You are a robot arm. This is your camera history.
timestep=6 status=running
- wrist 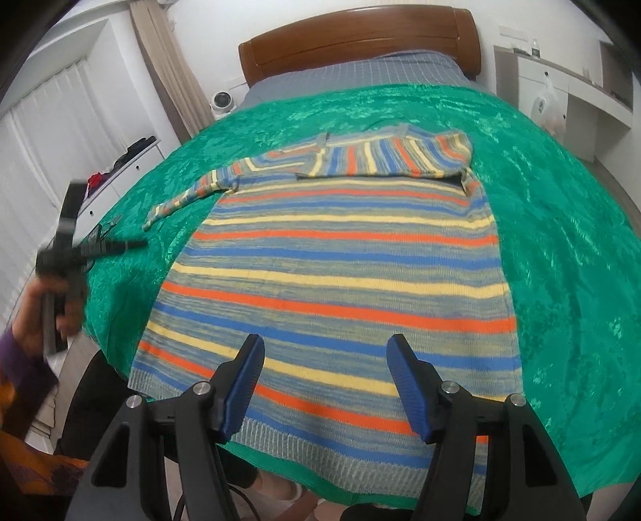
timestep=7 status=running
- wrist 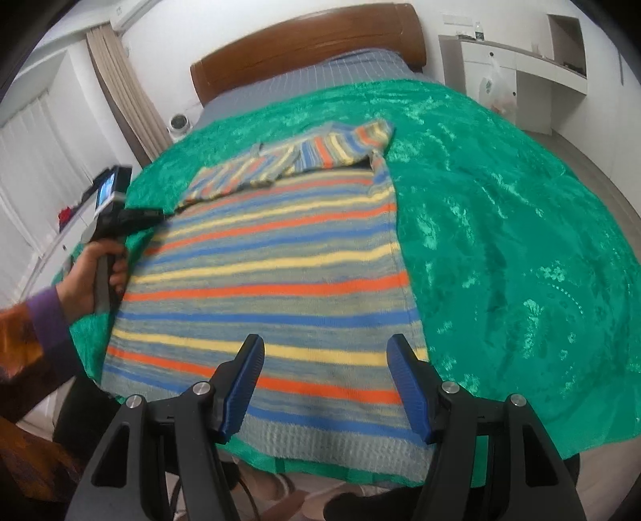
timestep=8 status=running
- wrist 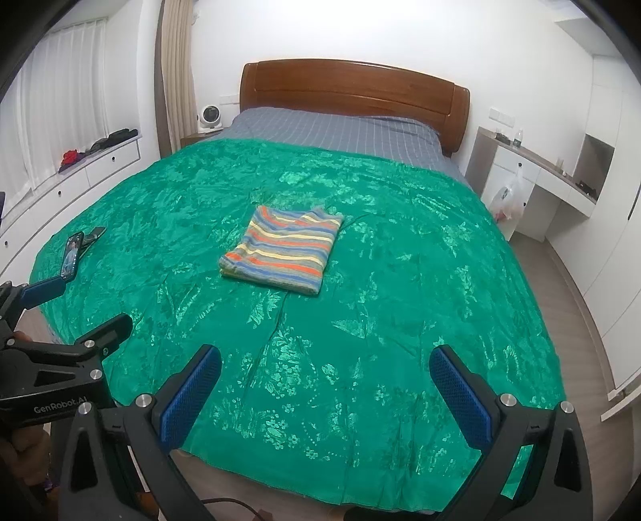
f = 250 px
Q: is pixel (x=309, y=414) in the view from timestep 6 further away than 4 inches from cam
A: yes
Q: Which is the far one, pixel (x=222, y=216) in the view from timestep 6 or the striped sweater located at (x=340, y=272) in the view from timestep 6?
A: pixel (x=222, y=216) in the view from timestep 6
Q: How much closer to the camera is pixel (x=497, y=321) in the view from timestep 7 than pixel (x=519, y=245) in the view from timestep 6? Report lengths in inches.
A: 1.8 inches
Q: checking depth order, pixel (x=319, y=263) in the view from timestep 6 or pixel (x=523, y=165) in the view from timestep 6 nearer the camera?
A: pixel (x=319, y=263) in the view from timestep 6
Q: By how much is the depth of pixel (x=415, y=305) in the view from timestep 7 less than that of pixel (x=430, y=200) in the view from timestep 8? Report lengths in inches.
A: 24.1 inches
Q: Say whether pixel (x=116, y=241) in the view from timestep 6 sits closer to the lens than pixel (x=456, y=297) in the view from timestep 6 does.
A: no
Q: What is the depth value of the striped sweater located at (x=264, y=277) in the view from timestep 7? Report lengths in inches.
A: 8.6 inches
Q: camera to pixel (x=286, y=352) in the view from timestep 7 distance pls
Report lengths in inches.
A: 7.0 inches
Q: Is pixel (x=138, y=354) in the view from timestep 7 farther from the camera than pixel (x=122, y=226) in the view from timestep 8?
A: no
